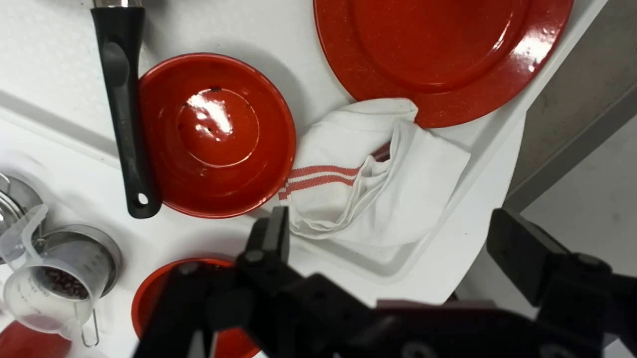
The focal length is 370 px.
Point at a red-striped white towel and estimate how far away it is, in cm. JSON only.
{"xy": [385, 179], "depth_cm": 36.7}
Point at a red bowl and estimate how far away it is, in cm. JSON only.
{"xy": [216, 136], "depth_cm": 40.4}
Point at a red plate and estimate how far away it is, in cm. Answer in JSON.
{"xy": [443, 57], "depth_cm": 38.9}
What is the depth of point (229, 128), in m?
0.402
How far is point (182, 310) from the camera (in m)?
0.090
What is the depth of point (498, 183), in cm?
45.2
